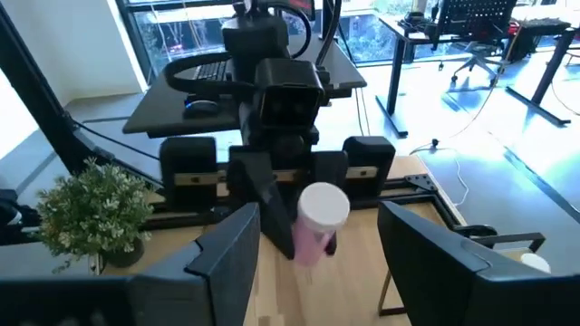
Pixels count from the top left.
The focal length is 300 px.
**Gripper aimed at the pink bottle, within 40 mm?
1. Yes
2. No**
1. Yes

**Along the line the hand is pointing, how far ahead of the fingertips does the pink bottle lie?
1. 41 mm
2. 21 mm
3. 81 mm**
1. 41 mm

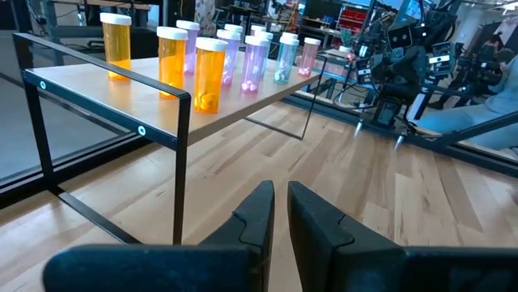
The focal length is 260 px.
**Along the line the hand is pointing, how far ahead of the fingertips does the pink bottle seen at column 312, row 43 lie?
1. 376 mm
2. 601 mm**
1. 376 mm

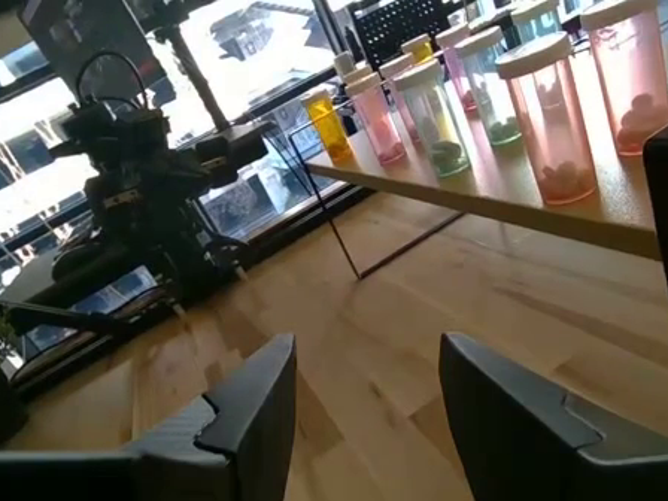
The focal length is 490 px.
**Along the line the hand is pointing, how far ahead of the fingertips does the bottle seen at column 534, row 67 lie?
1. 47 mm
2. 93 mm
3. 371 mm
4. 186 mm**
2. 93 mm

